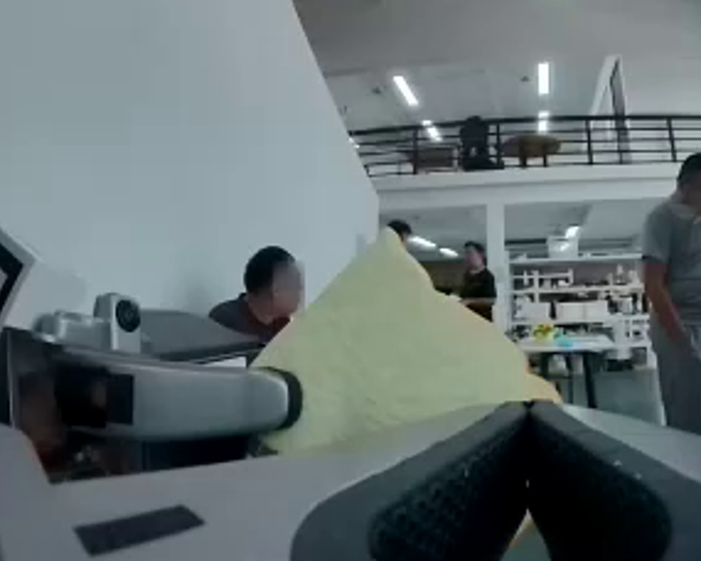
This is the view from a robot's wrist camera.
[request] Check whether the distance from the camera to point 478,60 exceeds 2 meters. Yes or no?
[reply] Yes.
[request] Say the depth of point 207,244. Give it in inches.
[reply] 64.6
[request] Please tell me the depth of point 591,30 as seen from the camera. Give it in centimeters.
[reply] 371.7
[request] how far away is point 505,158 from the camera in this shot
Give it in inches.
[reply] 184.0
